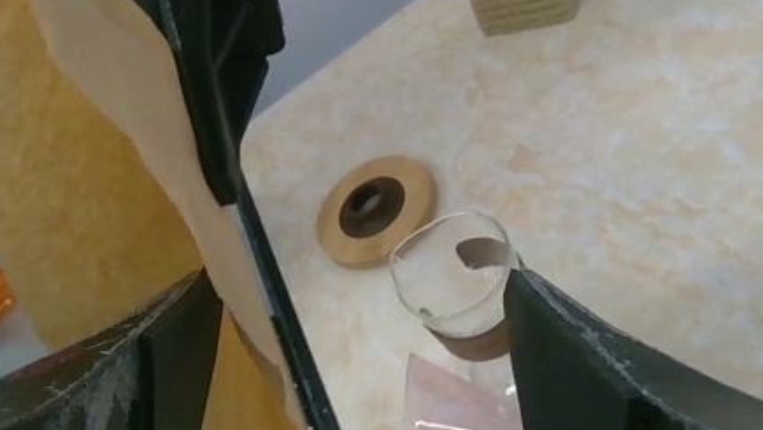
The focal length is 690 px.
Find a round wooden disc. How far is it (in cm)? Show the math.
Pixel: (383, 200)
Opposite edges: (326, 253), (422, 165)
Span in the image = √((422 − 326)² + (253 − 165)²) = 130 px
Physical span ≈ 12.0 cm
Depth = focal length × physical span / span in the image = 690 × 12.0 / 130 = 63.7 cm
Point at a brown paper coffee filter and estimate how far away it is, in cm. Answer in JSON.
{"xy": [90, 200], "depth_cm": 13.1}
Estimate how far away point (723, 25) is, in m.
0.583
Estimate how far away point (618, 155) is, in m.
0.554
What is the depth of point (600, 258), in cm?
50.6
